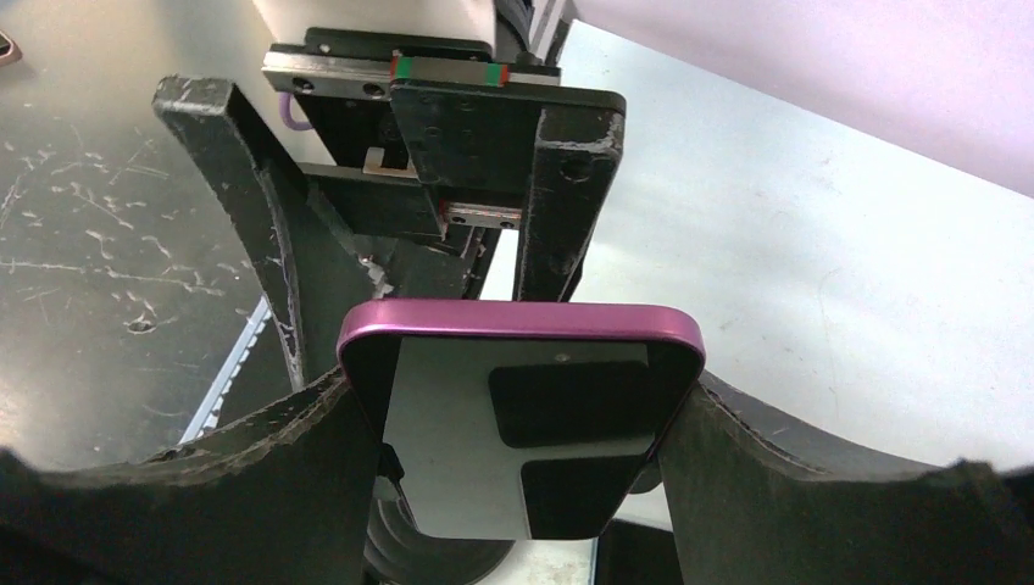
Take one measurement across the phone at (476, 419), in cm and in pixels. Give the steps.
Actual size ≈ 6.7 cm
Endpoints: (368, 416), (667, 425)
Size in the image = √((667 − 368)² + (425 − 416)²) = 299 px
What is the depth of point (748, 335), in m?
0.449
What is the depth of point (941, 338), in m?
0.503
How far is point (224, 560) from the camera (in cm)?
6.6
